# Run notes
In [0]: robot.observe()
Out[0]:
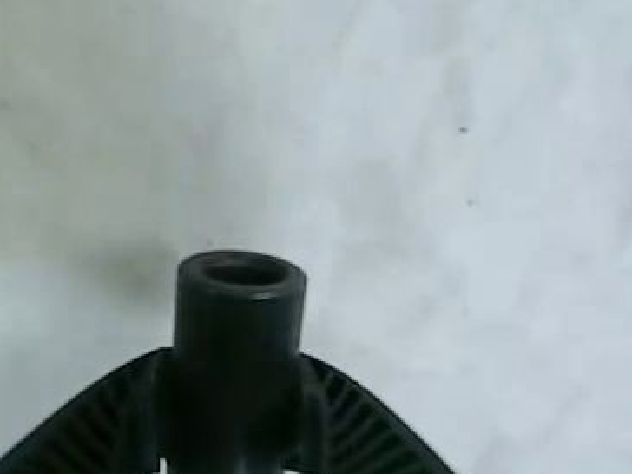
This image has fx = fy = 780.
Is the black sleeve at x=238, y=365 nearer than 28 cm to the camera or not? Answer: Yes
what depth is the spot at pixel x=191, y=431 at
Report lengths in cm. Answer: 11.7 cm
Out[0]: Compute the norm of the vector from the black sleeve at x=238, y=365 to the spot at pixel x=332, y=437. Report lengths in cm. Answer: 1.7 cm
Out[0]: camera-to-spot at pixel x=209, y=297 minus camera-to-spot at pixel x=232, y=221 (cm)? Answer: -2.9 cm
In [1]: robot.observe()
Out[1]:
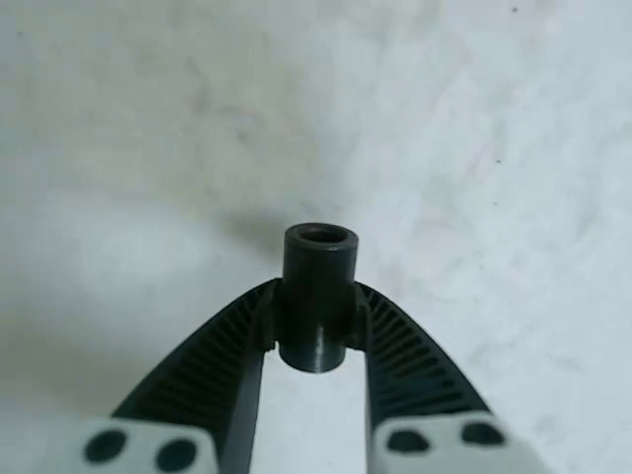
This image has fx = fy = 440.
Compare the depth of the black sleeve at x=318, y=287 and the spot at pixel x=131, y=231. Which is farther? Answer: The spot at pixel x=131, y=231
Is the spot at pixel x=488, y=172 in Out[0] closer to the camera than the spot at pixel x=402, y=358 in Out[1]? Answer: No
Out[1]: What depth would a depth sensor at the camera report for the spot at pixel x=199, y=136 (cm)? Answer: 12.9 cm
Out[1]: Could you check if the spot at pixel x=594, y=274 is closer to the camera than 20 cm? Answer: Yes
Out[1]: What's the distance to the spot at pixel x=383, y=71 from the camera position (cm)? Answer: 12.3 cm
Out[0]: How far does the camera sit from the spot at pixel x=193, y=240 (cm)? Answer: 14.0 cm
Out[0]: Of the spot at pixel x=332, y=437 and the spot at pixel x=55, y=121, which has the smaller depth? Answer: The spot at pixel x=332, y=437
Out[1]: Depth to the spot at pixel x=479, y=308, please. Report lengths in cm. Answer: 14.7 cm
